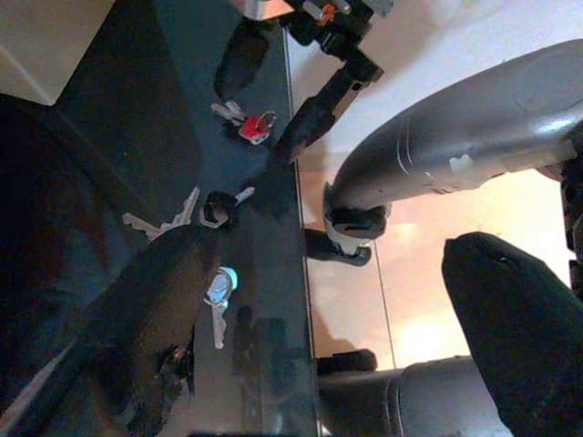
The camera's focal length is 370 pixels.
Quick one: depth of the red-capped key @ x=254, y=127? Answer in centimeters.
about 29.4 centimeters

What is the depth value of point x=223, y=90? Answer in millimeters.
about 225 millimeters

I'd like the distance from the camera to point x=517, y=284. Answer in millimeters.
about 76 millimeters

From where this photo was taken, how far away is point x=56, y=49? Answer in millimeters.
about 275 millimeters

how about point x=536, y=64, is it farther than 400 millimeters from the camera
nope

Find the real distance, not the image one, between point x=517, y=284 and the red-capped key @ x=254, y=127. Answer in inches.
about 9.7 inches

